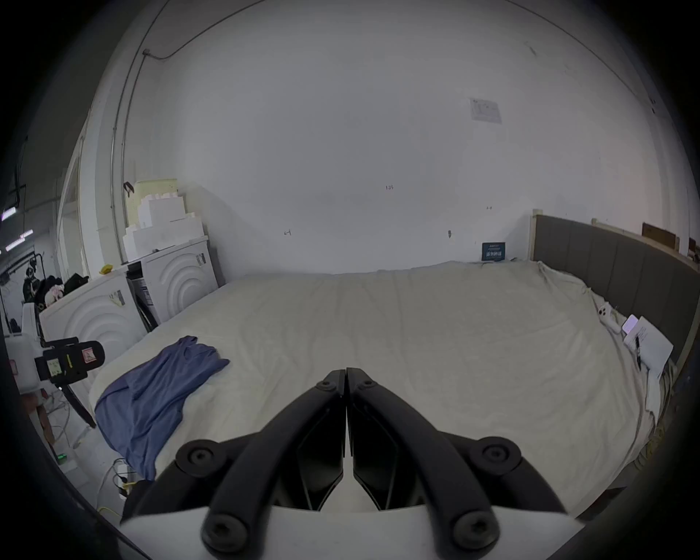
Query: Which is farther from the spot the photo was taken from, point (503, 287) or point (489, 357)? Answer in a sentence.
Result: Point (503, 287), it's more distant.
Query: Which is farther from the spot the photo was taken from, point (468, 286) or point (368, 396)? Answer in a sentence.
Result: Point (468, 286), it's more distant.
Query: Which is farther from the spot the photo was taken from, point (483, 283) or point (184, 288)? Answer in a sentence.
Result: Point (184, 288), it's more distant.
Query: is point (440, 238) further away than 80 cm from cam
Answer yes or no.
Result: Yes
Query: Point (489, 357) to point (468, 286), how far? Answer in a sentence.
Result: It comes to 44.5 cm.
